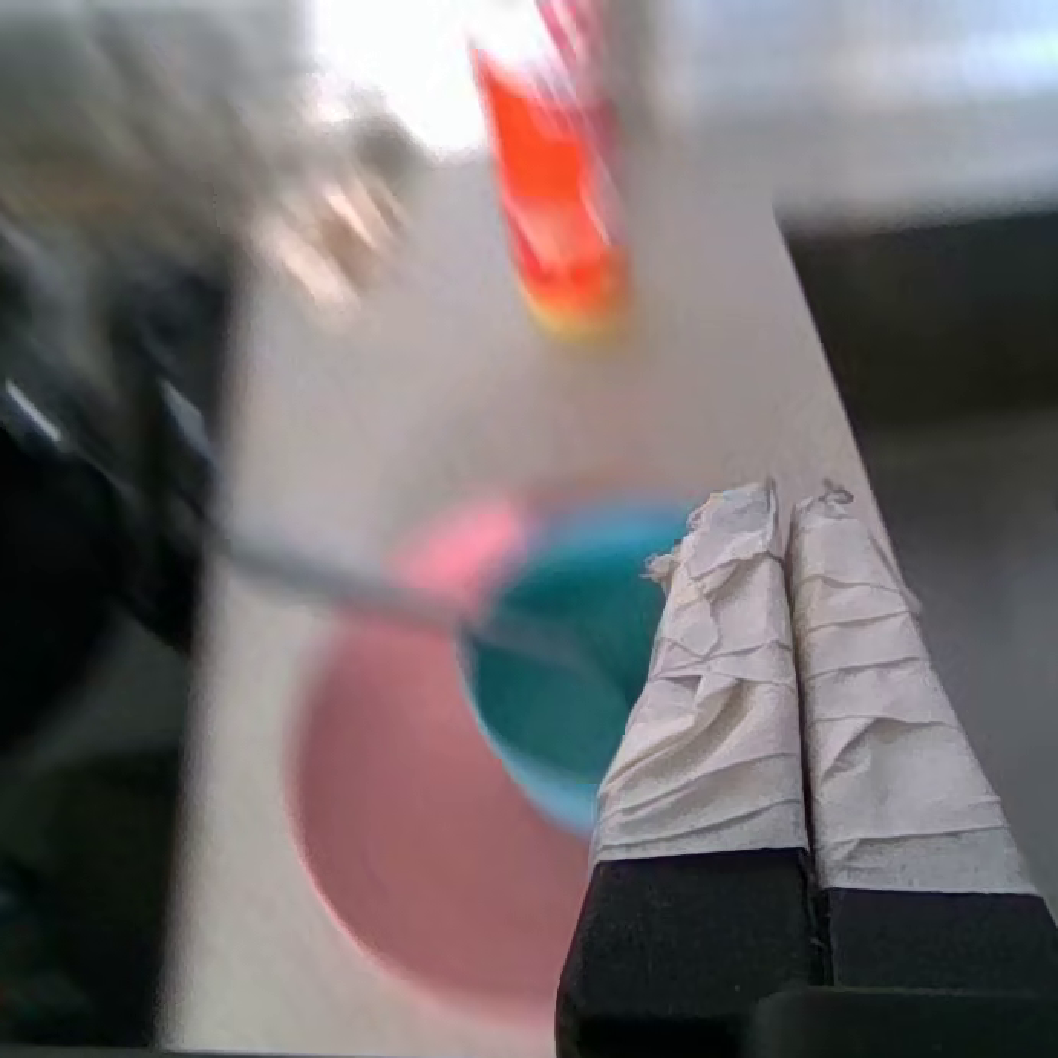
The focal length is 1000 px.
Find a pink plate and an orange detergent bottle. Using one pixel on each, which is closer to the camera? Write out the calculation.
Pink plate: pixel (446, 870), depth ≈ 33.9 cm
Orange detergent bottle: pixel (555, 239), depth ≈ 47.3 cm
Comparison: 33.9 < 47.3
Answer: pink plate
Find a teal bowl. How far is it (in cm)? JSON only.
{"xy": [555, 709], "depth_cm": 35.9}
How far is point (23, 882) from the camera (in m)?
0.345
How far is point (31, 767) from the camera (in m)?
0.370
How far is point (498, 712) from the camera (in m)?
0.333
